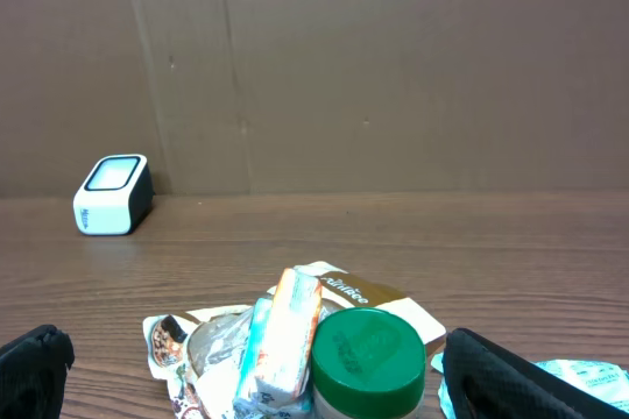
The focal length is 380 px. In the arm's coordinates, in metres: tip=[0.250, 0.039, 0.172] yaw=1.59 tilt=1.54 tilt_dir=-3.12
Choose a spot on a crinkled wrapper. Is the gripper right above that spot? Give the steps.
Crinkled wrapper: at (196, 348)
Where the gripper would land: below the picture
Gap right in the picture: about -0.069 m
Gap up in the picture: about 0.150 m
Picture right, in the arm's axes = (cos(yaw), sin(yaw)) = (cos(1.59), sin(1.59)) = (-0.019, 1.000)
Picture up, in the arm's axes = (-sin(yaw), cos(yaw)) = (-1.000, -0.019)
Move = gap right * picture right + gap up * picture up = -0.069 * (-0.019, 1.000) + 0.150 * (-1.000, -0.019) = (-0.149, -0.072) m
Target = tip + move = (0.250, 0.039) + (-0.149, -0.072) = (0.101, -0.033) m
Distance to move = sqrt((-0.149)^2 + (-0.072)^2) = 0.165 m
Lined up (within 0.02 m)? 0.165 >= 0.02, so no
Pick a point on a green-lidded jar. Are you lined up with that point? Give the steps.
Green-lidded jar: at (367, 356)
Where the gripper would land: below the picture
Gap right in the picture: about 0.049 m
Gap up in the picture: about 0.083 m
Picture right, in the arm's axes = (cos(yaw), sin(yaw)) = (cos(1.59), sin(1.59)) = (-0.019, 1.000)
Picture up, in the arm's axes = (-sin(yaw), cos(yaw)) = (-1.000, -0.019)
Move = gap right * picture right + gap up * picture up = 0.049 * (-0.019, 1.000) + 0.083 * (-1.000, -0.019) = (-0.084, 0.047) m
Target = tip + move = (0.250, 0.039) + (-0.084, 0.047) = (0.166, 0.086) m
Distance to move = sqrt((-0.084)^2 + 0.047^2) = 0.096 m
Lined up (within 0.02 m)? 0.096 >= 0.02, so no
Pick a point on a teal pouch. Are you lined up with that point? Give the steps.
Teal pouch: at (593, 378)
Where the gripper would land: below the picture
Gap right in the picture: about 0.201 m
Gap up in the picture: about 0.101 m
Picture right, in the arm's axes = (cos(yaw), sin(yaw)) = (cos(1.59), sin(1.59)) = (-0.019, 1.000)
Picture up, in the arm's axes = (-sin(yaw), cos(yaw)) = (-1.000, -0.019)
Move = gap right * picture right + gap up * picture up = 0.201 * (-0.019, 1.000) + 0.101 * (-1.000, -0.019) = (-0.105, 0.199) m
Target = tip + move = (0.250, 0.039) + (-0.105, 0.199) = (0.145, 0.238) m
Distance to move = sqrt((-0.105)^2 + 0.199^2) = 0.225 m
Lined up (within 0.02 m)? 0.225 >= 0.02, so no
